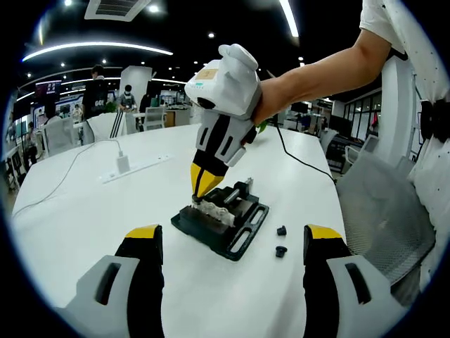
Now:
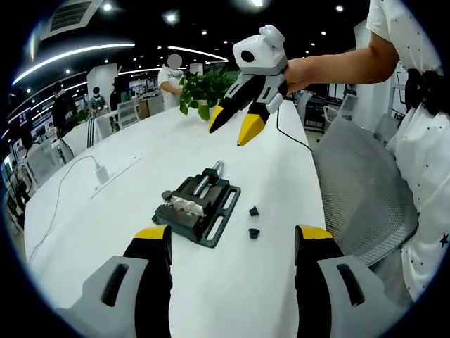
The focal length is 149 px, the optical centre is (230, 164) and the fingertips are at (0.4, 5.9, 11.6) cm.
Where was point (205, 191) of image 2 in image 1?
[235, 204]
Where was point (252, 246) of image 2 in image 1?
[278, 264]
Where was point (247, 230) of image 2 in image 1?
[274, 248]
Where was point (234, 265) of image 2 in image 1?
[257, 282]
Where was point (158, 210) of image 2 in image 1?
[184, 210]
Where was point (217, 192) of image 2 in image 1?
[247, 206]
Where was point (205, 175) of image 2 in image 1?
[236, 188]
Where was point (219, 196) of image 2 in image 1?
[248, 210]
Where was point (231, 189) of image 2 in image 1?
[260, 206]
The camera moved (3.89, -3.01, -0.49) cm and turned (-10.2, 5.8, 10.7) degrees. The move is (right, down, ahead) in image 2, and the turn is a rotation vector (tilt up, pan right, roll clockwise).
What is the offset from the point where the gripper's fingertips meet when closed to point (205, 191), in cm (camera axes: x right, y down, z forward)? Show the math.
Match in image 1: (235, 204)
Lens distortion: small
Without the rotation = (235, 204) rotated by (10.2, -5.8, -10.7) degrees = (225, 177)
Parallax in x = 225 − 205 = 20 px
Pixels from centre = 225 − 230 = -5 px
Depth = (focal length × move right − pixels from centre × move ahead) / parallax = (149 × 3.89 − (-5) × (-0.49)) / 20 = (579.61 − 2.45) / 20 = 577.16 / 20 = 28.9 cm
Right of the camera ≈ -4.9 cm
Down from the camera ≈ 5.4 cm
Offset = (right, down, depth) − fingertips = (-4.9, 5.4, 28.9) − (0.4, 5.9, 11.6) = (-5.3, -0.5, 17.3) cm
Would the fingertips close on that exact spot? no
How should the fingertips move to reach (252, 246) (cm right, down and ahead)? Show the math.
Match in image 1: (278, 264)
Lens distortion: too large to triangulate
Estimated depth ≈ 20.8 cm
Right of the camera ≈ 3.4 cm
Down from the camera ≈ 12.9 cm
Offset = (right, down, depth) − fingertips = (3.4, 12.9, 20.8) − (0.4, 5.9, 11.6) = (3.0, 7.0, 9.2) cm
Would the fingertips close on that exact spot? no
